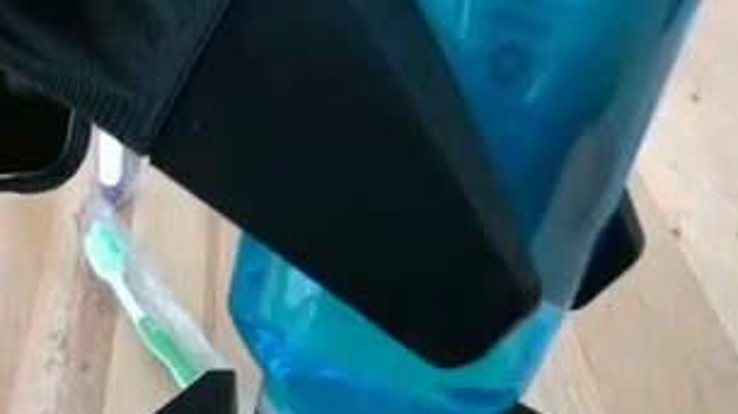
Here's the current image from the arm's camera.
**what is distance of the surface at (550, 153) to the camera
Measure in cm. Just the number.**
7.0

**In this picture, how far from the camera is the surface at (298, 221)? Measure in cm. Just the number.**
6.7

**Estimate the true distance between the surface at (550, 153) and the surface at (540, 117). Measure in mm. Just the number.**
3

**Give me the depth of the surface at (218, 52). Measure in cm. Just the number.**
6.5

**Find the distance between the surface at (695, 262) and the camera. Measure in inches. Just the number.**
12.2

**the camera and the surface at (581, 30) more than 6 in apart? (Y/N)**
N

